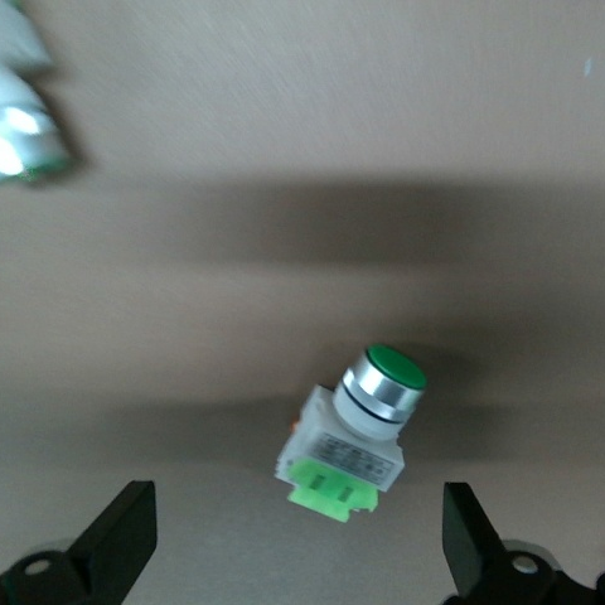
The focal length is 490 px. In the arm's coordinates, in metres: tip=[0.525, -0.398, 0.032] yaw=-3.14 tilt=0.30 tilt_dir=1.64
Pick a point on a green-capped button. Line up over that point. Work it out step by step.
Green-capped button: pixel (353, 426)
Going straight down, the gripper lands at: (302, 460)
Error right in the picture ≈ 0.020 m
Error up in the picture ≈ 0.011 m
Picture right, in the arm's axes = (cos(yaw), sin(yaw)) = (cos(-3.14), sin(-3.14)) = (-1.000, -0.002)
Picture up, in the arm's axes = (-sin(yaw), cos(yaw)) = (0.002, -1.000)
Move = error right × picture right + error up × picture up = 0.020 × (-1.000, -0.002) + 0.011 × (0.002, -1.000) = (-0.020, -0.011) m
Target = tip + move = (0.525, -0.398) + (-0.020, -0.011) = (0.505, -0.409) m
Distance to move = √((-0.020)² + (-0.011)²) = 0.023 m
Lined up before the move (within 0.02 m)? 0.023 ≥ 0.02, so no
